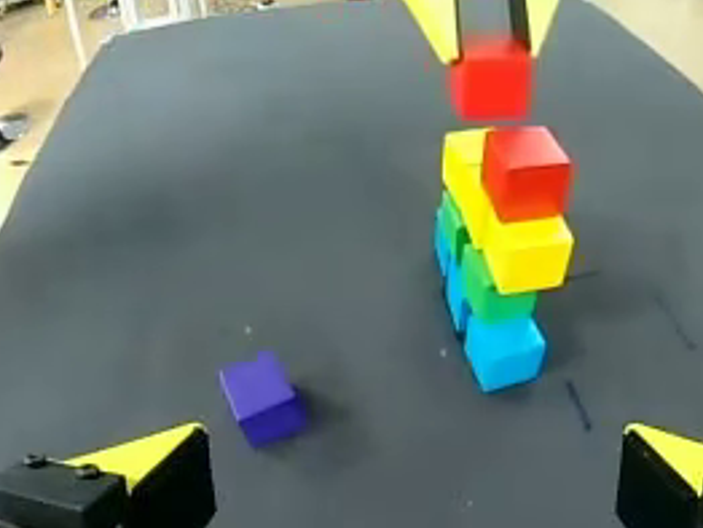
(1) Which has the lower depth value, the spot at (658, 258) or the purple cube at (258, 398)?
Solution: purple cube at (258, 398)
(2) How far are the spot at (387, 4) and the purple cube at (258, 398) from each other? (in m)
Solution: 0.588
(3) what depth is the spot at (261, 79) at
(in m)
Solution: 0.543
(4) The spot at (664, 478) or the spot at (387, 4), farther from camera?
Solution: spot at (387, 4)
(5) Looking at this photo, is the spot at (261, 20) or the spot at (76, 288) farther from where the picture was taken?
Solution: spot at (261, 20)
